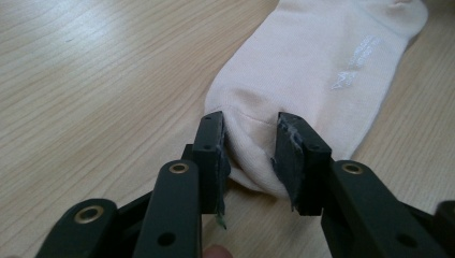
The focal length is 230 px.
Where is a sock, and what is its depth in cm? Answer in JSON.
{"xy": [311, 67], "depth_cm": 12.4}
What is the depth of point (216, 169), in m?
0.07
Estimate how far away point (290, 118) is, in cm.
9.1
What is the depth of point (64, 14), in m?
0.15
